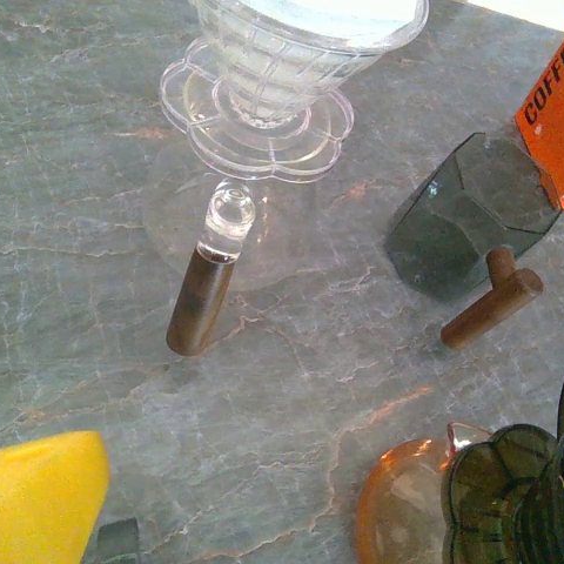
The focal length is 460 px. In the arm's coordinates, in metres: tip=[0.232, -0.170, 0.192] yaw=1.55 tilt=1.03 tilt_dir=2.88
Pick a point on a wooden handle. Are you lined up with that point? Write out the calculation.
Wooden handle: pixel (516, 288)
Spot straight below the gripper: (208, 513)
Offset right in the picture ≈ 0.149 m
Offset up in the picture ≈ 0.115 m
Picture right, in the arm's axes = (cos(yaw), sin(yaw)) = (cos(1.55), sin(1.55)) = (0.021, 1.000)
Picture up, in the arm's axes = (-sin(yaw), cos(yaw)) = (-1.000, 0.021)
Move = offset right × picture right + offset up × picture up = 0.149 × (0.021, 1.000) + 0.115 × (-1.000, 0.021) = (-0.112, 0.151) m
Target = tip + move = (0.232, -0.170) + (-0.112, 0.151) = (0.120, -0.019) m
Length of the move = √((-0.112)² + 0.151²) = 0.188 m
Lined up (within 0.02 m)? 0.188 ≥ 0.02, so no
